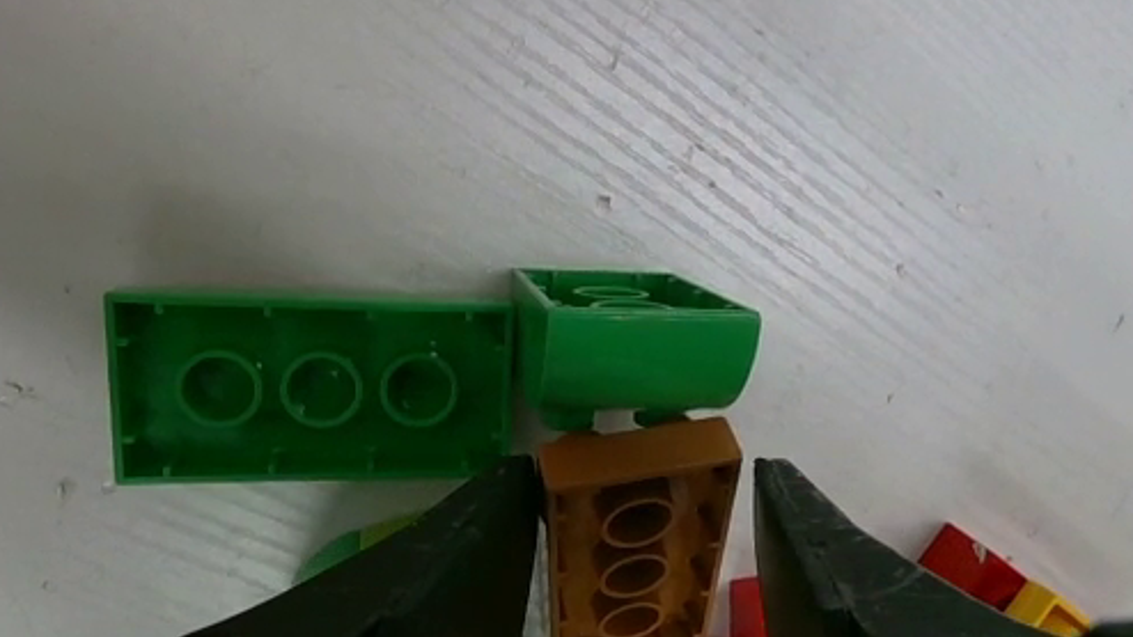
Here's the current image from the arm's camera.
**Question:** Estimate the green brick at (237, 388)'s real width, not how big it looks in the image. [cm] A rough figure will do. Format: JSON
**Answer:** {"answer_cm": 3}

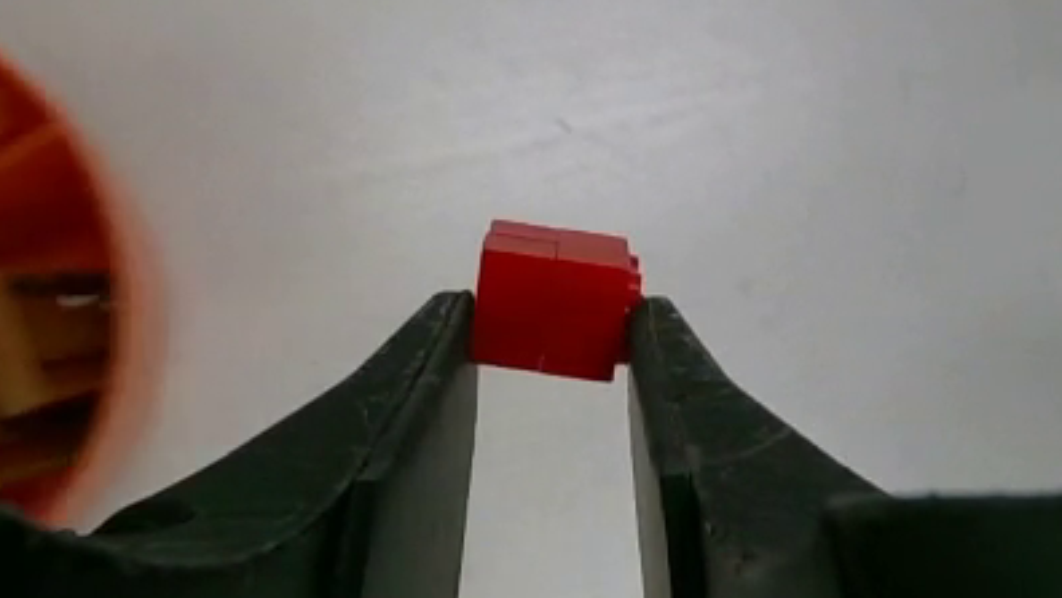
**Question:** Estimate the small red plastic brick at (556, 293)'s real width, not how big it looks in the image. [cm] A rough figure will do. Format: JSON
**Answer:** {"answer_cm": 2}

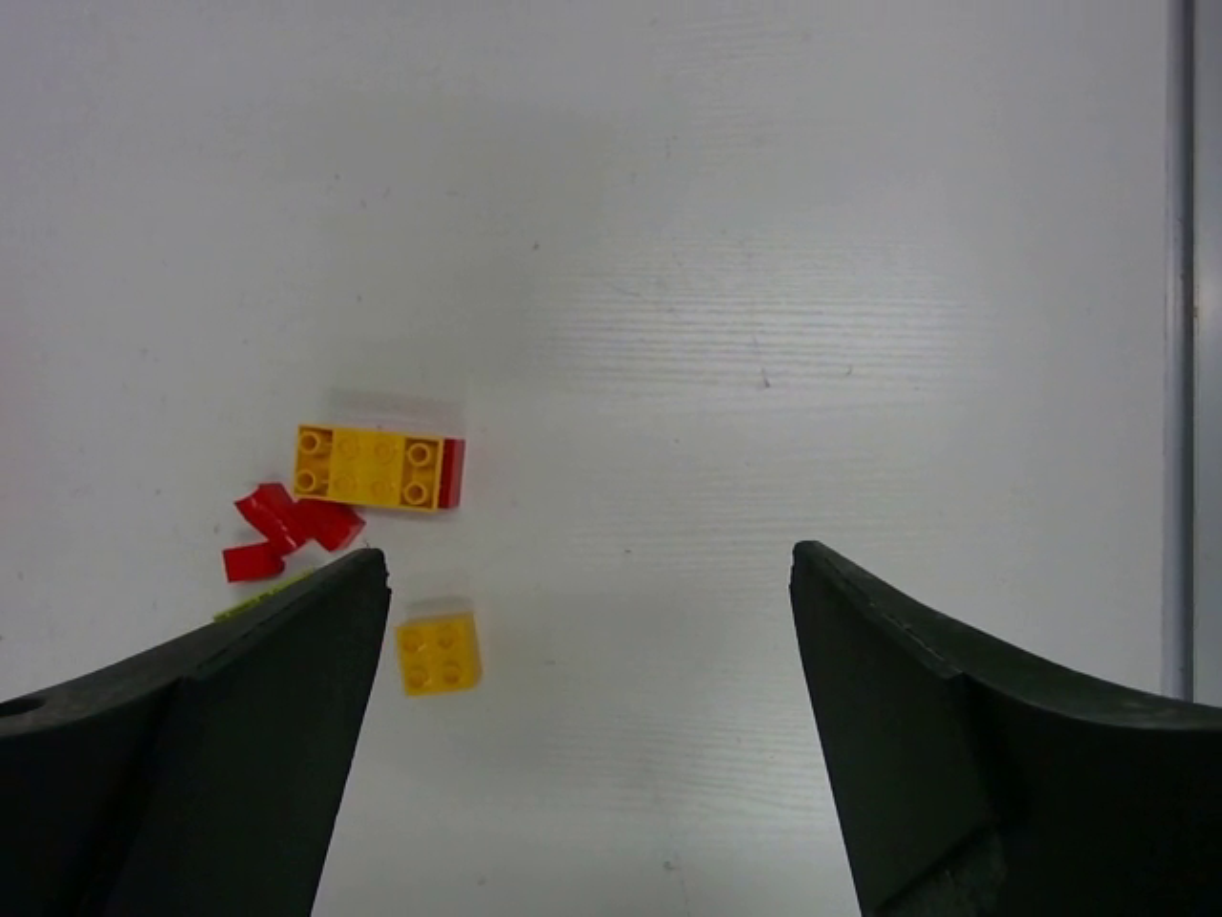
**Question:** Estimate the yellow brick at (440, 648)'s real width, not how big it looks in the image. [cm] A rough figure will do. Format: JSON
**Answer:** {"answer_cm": 4}

